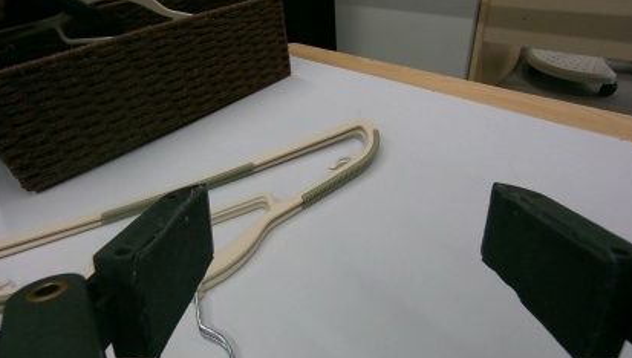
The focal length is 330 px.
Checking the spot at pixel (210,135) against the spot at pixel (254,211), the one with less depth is the spot at pixel (254,211).
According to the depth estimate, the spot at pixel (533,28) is 1205 mm from the camera.
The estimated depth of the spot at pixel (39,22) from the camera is 444 mm.
